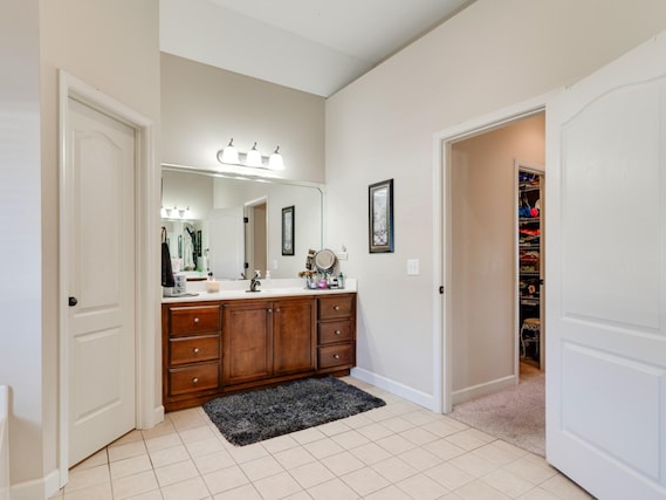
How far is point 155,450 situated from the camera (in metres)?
2.28

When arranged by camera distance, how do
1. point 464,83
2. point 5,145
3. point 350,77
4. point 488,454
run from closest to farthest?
point 5,145, point 488,454, point 464,83, point 350,77

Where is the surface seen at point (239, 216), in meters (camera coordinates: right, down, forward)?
(-0.90, -0.32, 3.65)

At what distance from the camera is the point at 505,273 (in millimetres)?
3435

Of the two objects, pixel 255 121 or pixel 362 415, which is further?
pixel 255 121

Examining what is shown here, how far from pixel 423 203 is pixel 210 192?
6.26ft

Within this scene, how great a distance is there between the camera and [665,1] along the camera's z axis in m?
1.71

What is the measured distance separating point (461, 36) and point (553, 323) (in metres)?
2.00

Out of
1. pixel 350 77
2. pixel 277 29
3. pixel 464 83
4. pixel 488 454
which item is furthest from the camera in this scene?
pixel 350 77

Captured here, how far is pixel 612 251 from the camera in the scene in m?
1.75

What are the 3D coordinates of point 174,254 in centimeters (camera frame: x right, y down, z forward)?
(-136, 4, 328)

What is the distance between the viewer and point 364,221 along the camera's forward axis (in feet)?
11.8

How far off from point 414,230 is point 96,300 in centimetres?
225

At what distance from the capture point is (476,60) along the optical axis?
2.58m

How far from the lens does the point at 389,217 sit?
3281 millimetres

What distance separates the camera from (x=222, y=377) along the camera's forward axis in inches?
120

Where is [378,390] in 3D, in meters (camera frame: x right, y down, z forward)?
(0.40, 1.23, 3.35)

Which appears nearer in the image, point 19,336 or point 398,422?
point 19,336

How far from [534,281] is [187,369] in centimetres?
371

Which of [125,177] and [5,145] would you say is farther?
[125,177]

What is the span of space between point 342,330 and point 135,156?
2289 mm

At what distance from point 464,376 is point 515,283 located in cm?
101

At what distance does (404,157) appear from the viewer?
316cm
